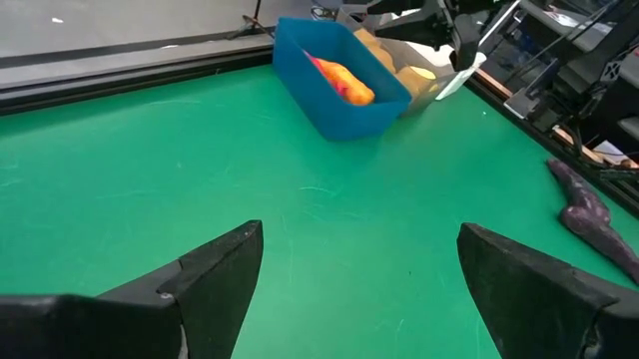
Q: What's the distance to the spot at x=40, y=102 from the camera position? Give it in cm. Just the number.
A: 29.3
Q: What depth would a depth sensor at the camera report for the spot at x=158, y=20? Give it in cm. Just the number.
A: 177.0
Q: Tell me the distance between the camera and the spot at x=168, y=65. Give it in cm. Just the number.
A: 37.2
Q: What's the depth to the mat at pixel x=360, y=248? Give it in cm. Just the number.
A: 33.1
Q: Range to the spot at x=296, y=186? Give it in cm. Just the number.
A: 34.9
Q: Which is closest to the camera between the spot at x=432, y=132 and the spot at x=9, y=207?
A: spot at x=9, y=207
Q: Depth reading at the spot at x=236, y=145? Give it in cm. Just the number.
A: 35.3
